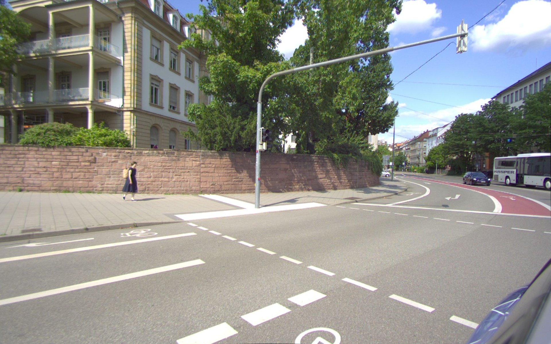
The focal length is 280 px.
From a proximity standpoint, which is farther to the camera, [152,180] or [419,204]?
[152,180]

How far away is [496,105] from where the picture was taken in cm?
5625

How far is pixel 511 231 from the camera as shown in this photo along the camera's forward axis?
7476mm

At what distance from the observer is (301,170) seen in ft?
60.2

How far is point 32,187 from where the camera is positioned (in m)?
13.8

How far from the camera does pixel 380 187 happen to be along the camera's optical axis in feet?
78.5

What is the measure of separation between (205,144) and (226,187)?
2525 millimetres

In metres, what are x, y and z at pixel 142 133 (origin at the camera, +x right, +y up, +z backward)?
(-12.22, 3.20, -26.92)

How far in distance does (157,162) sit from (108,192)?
267 cm

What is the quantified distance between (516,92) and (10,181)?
83603 millimetres

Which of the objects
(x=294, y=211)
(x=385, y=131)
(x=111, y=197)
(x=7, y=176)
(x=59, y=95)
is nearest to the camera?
(x=294, y=211)

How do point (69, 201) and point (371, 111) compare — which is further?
point (371, 111)

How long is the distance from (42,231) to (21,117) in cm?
2746

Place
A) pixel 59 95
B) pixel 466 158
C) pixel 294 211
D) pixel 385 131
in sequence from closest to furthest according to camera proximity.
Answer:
pixel 294 211, pixel 59 95, pixel 385 131, pixel 466 158

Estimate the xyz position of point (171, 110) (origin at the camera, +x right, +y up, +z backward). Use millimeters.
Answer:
(-11011, 6122, -31264)

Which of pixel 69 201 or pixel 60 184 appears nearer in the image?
pixel 69 201

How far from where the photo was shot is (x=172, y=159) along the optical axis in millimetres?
14896

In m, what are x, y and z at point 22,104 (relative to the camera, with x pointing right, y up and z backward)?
(-22.58, 5.61, -25.78)

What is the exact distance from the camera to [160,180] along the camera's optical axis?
1474 centimetres

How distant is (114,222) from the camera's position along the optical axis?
7687 mm

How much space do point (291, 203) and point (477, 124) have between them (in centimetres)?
6527

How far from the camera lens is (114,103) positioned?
26.3 meters

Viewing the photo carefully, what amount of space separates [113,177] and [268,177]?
8.20 m
